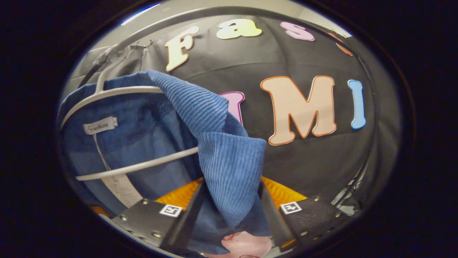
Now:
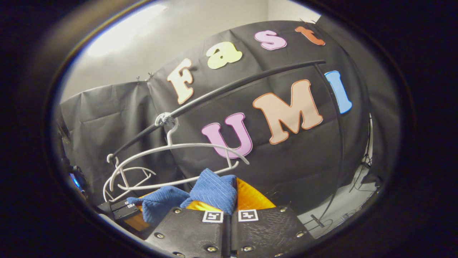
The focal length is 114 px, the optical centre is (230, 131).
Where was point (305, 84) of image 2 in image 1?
[328, 81]
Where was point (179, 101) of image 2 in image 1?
[168, 68]
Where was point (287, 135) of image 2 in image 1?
[292, 138]
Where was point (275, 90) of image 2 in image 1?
[293, 77]
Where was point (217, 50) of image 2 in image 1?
[233, 24]
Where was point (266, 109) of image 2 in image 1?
[277, 95]
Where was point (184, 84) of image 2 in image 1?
[180, 50]
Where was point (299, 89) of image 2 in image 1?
[321, 85]
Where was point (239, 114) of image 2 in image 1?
[238, 94]
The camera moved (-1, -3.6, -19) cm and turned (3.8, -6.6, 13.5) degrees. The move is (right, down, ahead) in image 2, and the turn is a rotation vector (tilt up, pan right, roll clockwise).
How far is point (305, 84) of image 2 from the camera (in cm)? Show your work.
Match in image 1: (328, 81)
Lens distortion: too large to triangulate
Depth: about 46.8 cm
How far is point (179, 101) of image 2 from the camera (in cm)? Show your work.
Match in image 1: (168, 68)
Lens distortion: too large to triangulate
Depth: about 72.7 cm
